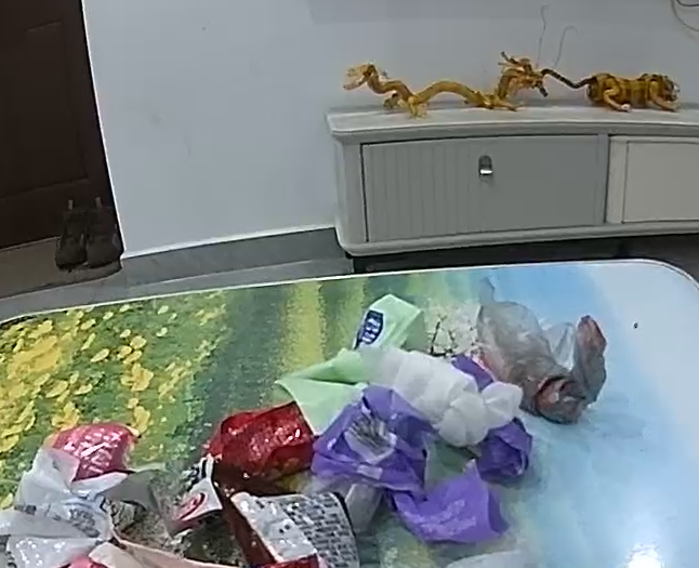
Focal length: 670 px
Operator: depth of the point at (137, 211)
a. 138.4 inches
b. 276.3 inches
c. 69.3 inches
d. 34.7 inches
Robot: c
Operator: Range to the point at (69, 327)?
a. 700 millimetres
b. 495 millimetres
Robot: b
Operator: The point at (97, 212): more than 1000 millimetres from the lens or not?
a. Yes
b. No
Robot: a
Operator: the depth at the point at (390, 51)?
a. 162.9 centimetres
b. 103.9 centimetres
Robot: a
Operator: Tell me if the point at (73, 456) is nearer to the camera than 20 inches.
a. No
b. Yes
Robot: b
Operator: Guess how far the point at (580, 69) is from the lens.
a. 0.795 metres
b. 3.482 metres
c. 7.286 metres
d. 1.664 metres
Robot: d
